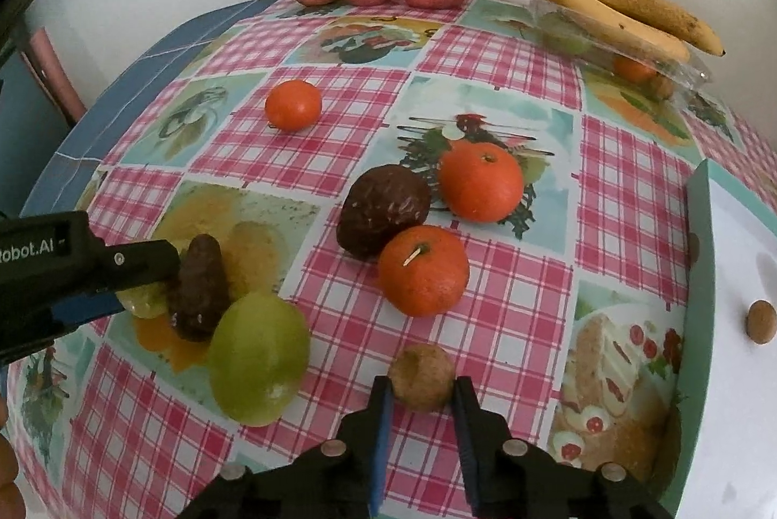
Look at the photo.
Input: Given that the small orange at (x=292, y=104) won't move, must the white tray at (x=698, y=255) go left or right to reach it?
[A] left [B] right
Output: A
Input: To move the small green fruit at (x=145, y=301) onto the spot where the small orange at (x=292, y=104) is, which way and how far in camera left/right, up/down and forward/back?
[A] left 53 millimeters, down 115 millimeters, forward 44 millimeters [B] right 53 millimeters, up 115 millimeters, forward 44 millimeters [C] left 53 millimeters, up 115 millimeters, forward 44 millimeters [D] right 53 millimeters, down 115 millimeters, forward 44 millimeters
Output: B
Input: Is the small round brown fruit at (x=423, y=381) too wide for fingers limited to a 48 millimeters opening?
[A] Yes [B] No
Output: B
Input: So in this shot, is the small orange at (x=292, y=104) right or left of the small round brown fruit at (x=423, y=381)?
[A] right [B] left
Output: B
